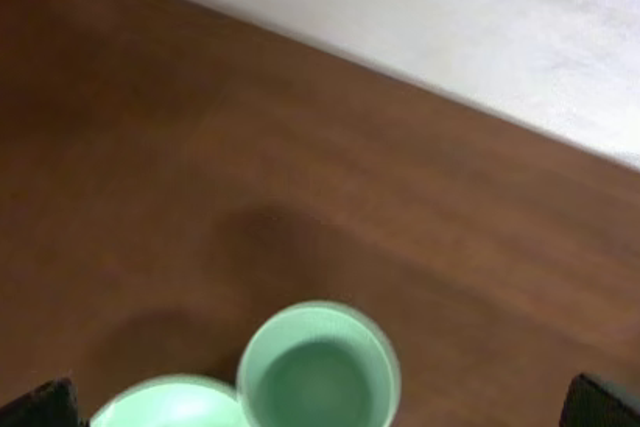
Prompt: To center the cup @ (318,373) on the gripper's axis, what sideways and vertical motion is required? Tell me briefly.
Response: You'd move 0.6 cm left and 15.8 cm down.

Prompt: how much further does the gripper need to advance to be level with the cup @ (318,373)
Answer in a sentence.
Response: The fingertips would come level with the cup @ (318,373) after a forward move of 18.1 cm.

